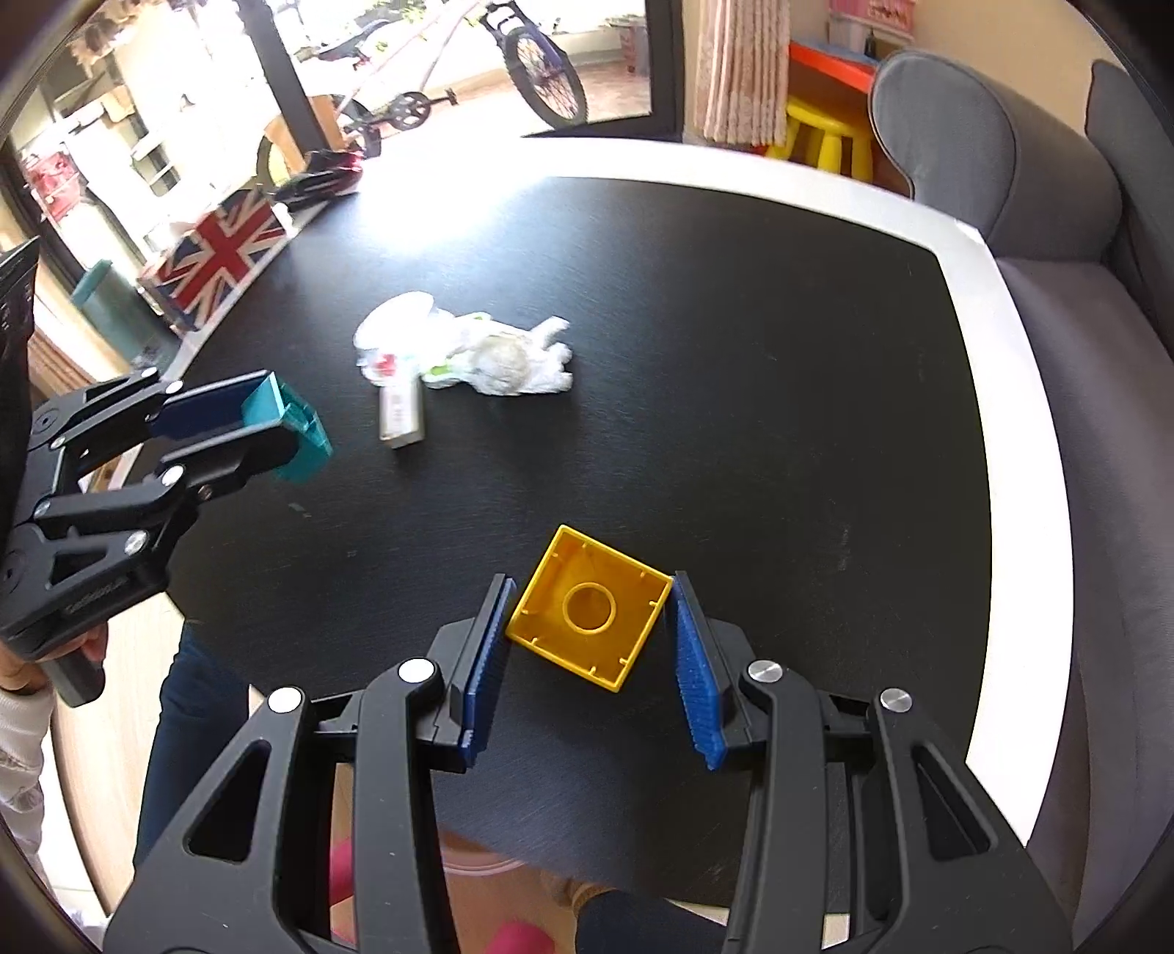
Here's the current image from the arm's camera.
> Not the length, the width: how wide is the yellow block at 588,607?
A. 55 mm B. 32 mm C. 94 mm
B
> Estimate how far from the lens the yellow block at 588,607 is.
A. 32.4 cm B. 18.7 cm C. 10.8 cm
C
